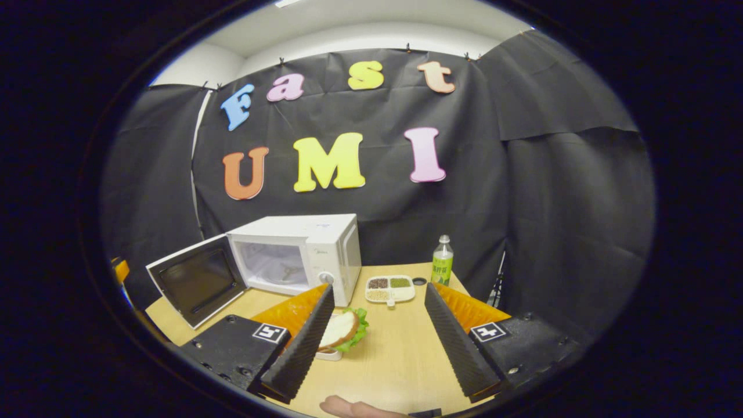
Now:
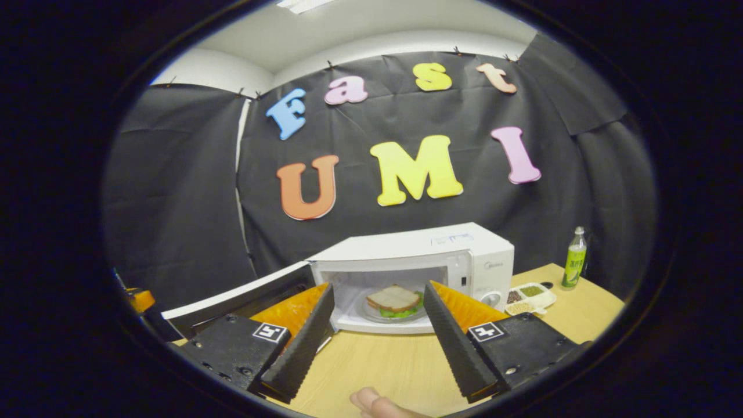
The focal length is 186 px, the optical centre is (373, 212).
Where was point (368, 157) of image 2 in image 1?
[291, 150]
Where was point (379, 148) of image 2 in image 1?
[301, 143]
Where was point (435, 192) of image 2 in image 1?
[340, 183]
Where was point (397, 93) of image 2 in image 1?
[328, 91]
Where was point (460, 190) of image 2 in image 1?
[362, 183]
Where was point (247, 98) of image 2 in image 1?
[209, 90]
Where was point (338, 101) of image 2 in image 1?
[277, 99]
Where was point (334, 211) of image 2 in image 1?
[261, 193]
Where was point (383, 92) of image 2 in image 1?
[317, 90]
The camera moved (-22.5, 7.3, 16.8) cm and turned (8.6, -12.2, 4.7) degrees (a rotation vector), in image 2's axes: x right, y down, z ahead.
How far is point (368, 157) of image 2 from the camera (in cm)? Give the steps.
Same point in image 1: (291, 150)
Lens distortion: too large to triangulate
Estimated depth ~ 75.9 cm
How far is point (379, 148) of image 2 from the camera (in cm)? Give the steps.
Same point in image 1: (301, 143)
Lens distortion: too large to triangulate
Estimated depth ~ 74.7 cm
